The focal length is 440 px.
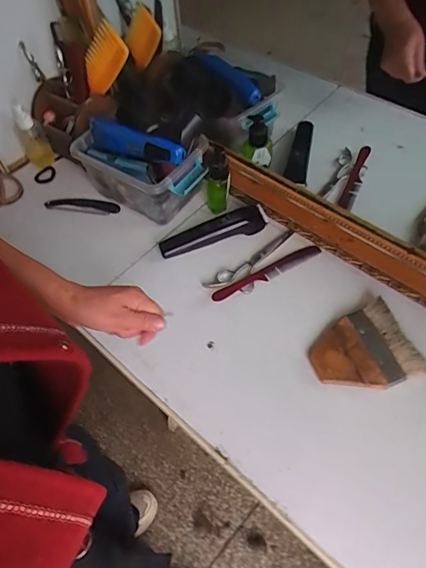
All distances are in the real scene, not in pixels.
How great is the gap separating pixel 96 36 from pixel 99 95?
9.4 centimetres

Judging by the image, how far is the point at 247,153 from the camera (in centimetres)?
73.5

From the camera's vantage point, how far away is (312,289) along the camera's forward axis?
638 mm

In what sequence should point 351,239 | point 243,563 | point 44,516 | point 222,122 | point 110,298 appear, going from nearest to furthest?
point 44,516
point 110,298
point 351,239
point 222,122
point 243,563

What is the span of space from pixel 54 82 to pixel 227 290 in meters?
0.503

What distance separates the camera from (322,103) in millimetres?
903

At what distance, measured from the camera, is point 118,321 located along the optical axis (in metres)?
0.489

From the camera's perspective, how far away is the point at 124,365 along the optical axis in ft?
1.930

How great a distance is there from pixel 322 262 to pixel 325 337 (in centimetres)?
13.2

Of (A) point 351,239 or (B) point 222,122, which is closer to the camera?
(A) point 351,239

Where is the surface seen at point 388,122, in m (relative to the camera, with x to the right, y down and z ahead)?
(0.334, -0.306, 0.835)

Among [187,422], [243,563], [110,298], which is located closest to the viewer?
[110,298]

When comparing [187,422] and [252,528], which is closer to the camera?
[187,422]

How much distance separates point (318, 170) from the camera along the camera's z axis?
78.7cm

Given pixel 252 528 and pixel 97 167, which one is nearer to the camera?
pixel 97 167

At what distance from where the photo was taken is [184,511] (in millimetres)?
1152

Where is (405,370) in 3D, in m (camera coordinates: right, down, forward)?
(0.238, 0.108, 0.545)

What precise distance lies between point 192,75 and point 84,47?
187 mm

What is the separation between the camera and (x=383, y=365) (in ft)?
1.822

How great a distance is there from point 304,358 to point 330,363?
3.5 cm

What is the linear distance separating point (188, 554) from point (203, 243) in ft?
2.767

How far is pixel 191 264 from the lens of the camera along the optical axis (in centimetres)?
67.6

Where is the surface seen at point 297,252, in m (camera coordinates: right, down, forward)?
(0.132, -0.049, 0.683)
